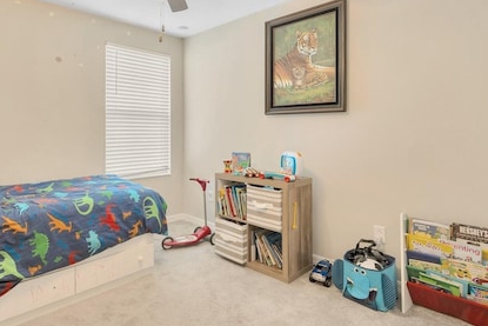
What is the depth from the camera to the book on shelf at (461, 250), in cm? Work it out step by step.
Edges: (437, 247), (482, 253)
Real size across the line of sight ≈ 28.1 cm
Apparent size = sqrt((482 - 437)^2 + (253 - 247)^2) = 45 px
Focal length ≈ 310 px
Depth = focal length * real size / apparent size = 310 * 28.1 / 45 = 193.6 cm
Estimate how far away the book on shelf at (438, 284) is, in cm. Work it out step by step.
Edges: (418, 275), (466, 293)
Real size across the line of sight ≈ 33.1 cm
Apparent size = sqrt((466 - 418)^2 + (293 - 275)^2) = 51 px
Depth = focal length * real size / apparent size = 310 * 33.1 / 51 = 201.2 cm
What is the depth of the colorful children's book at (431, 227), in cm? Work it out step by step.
Edges: (408, 224), (450, 233)
Real size across the line of sight ≈ 30.0 cm
Apparent size = sqrt((450 - 408)^2 + (233 - 224)^2) = 43 px
Depth = focal length * real size / apparent size = 310 * 30.0 / 43 = 216.3 cm
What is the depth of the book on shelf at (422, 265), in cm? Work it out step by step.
Edges: (408, 263), (441, 268)
Real size across the line of sight ≈ 22.5 cm
Apparent size = sqrt((441 - 408)^2 + (268 - 263)^2) = 33 px
Depth = focal length * real size / apparent size = 310 * 22.5 / 33 = 211.4 cm
